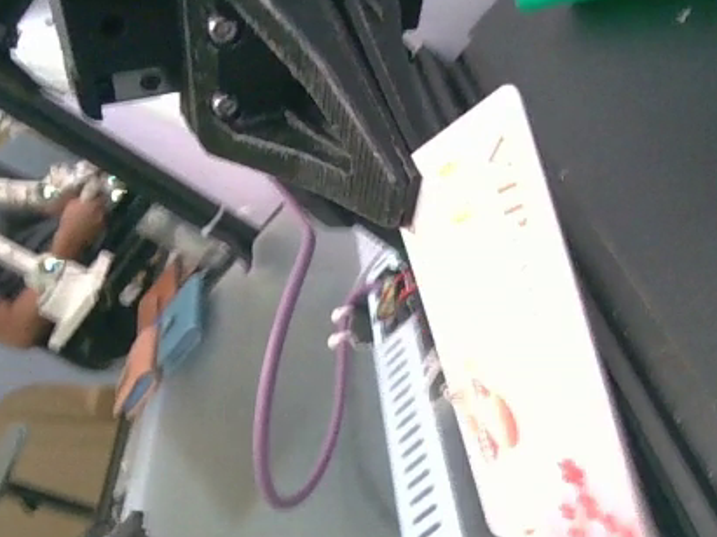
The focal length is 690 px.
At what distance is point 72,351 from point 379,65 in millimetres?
1398

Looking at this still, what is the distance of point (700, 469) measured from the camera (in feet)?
0.790

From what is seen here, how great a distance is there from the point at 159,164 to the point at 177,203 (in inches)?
1.71

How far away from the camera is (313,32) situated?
0.481 feet

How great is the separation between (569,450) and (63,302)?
1.371m

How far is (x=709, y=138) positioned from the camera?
325 mm

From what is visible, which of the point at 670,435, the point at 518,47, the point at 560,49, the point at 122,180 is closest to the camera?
the point at 670,435

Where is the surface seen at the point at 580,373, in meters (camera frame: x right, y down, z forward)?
(0.036, 0.017, 0.107)

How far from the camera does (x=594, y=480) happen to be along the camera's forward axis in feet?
0.357

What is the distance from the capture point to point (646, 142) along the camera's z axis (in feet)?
1.185

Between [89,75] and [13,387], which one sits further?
[13,387]

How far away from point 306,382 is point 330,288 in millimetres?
89

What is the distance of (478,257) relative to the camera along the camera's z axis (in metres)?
0.126

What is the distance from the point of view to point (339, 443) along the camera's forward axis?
442 millimetres

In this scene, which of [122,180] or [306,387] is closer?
[306,387]

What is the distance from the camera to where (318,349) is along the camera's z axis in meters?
0.536

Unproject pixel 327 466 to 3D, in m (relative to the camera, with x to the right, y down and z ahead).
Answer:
(-0.019, 0.123, 0.418)

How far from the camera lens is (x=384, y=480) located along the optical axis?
15.05 inches

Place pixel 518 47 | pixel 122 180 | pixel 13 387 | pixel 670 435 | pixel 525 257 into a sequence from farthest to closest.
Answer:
pixel 13 387
pixel 122 180
pixel 518 47
pixel 670 435
pixel 525 257

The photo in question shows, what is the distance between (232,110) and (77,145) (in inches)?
22.32

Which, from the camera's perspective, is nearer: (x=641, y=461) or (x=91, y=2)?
(x=91, y=2)

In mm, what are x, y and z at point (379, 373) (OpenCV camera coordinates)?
(14, 69, 444)

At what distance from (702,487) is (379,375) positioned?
23.5 cm
